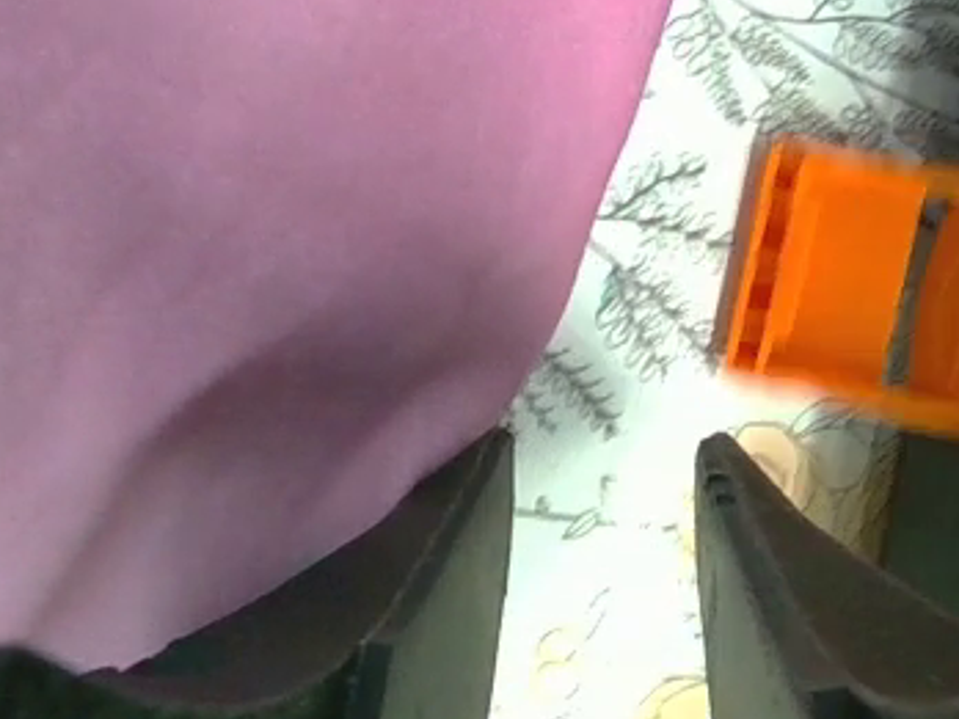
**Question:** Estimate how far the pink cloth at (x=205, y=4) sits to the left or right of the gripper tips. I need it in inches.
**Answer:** 1.7 inches to the left

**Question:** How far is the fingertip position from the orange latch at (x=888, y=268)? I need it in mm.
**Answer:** around 52 millimeters

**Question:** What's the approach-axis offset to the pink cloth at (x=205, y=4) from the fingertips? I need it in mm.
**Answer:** around 21 millimeters

